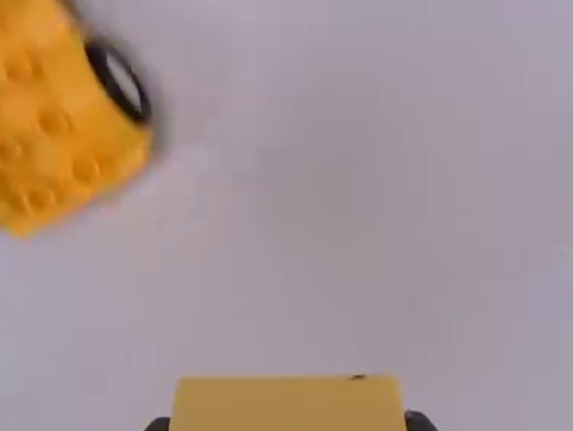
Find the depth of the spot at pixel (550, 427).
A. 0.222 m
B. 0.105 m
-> A
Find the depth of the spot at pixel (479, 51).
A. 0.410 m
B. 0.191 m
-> B
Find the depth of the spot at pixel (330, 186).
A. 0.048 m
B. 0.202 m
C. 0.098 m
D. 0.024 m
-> B
